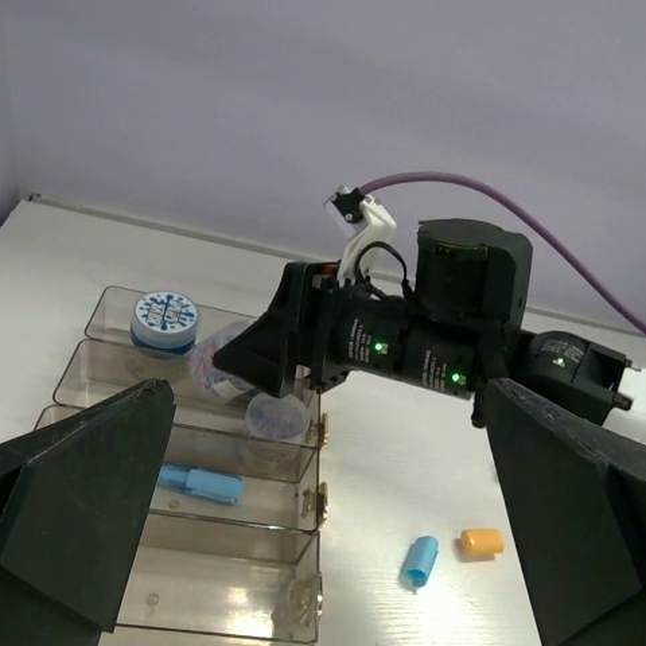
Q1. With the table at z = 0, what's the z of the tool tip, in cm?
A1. around 33.1 centimeters

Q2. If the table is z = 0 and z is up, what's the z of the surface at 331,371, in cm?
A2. around 16.1 centimeters

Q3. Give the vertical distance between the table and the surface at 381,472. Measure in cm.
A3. around 0.0 centimeters

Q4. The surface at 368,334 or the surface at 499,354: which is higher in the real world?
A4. the surface at 499,354

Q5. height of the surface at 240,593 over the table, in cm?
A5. around 0.0 centimeters

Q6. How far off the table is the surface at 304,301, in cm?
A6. around 20.8 centimeters

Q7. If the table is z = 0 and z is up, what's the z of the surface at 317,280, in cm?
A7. around 22.0 centimeters

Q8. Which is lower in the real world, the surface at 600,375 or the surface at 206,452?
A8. the surface at 206,452

